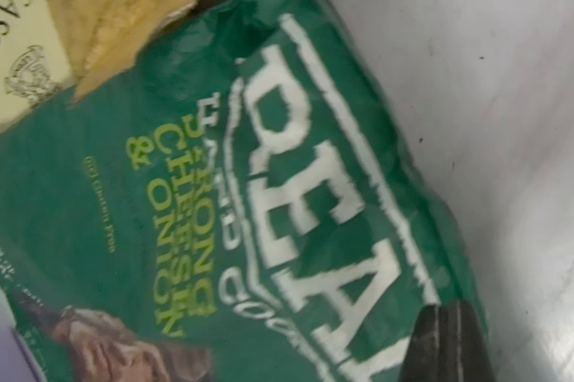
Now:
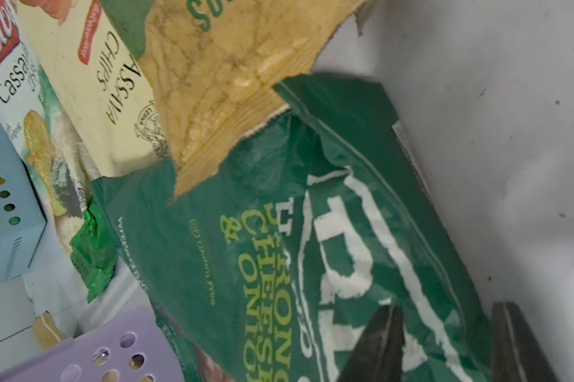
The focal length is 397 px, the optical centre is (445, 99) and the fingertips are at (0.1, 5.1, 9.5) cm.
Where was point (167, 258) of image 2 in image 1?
[49, 213]
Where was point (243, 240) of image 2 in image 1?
[155, 162]
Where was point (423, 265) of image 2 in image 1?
[362, 104]
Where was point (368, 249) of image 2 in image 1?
[305, 93]
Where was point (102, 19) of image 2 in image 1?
out of view
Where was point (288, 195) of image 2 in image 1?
[213, 90]
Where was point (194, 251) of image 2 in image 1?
[88, 196]
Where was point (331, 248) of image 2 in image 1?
[265, 106]
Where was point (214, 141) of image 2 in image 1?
[128, 40]
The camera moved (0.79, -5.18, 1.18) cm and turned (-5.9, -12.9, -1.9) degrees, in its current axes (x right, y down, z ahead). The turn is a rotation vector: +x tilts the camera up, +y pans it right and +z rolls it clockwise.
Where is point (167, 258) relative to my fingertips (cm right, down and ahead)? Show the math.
Same point in image 1: (49, 213)
Lens distortion: small
With the camera's turn undone = (49, 213) rotated by (5.9, 12.9, 1.9) degrees = (200, 146)
Disparity in y = 146 - 258 = -112 px
Pixels from centre = 146 - 99 = 47 px
Depth = (focal length * move down - pixels from centre * move ahead) / disparity = (397 * (-5.18) - 47 * 1.18) / (-112) = (-2056.46 - 55.46) / (-112) = -2111.92 / (-112) = 18.9 cm
Right of the camera: about -13.2 cm
Down from the camera: about 7.1 cm
From the fingertips = (right, down, depth) - fingertips = (-13.2, 7.1, 18.9) - (0.1, 5.1, 9.5) = (-13.3, 2.0, 9.4) cm
Is that point where the fingertips would close? no
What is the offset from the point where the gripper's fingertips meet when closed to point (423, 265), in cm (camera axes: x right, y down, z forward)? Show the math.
Same point in image 1: (362, 104)
Lens distortion: small
With the camera's turn undone = (362, 104) rotated by (5.9, 12.9, 1.9) degrees = (453, 62)
Disparity in y = 62 - 265 = -203 px
Pixels from centre = 62 - 99 = -37 px
Depth = (focal length * move down - pixels from centre * move ahead) / disparity = (397 * (-5.18) - (-37) * 1.18) / (-203) = (-2056.46 - (-43.66)) / (-203) = -2012.8 / (-203) = 9.9 cm
Right of the camera: about -0.6 cm
Down from the camera: about 3.9 cm
From the fingertips = (right, down, depth) - fingertips = (-0.6, 3.9, 9.9) - (0.1, 5.1, 9.5) = (-0.7, -1.2, 0.4) cm
Is that point where the fingertips would close? maybe
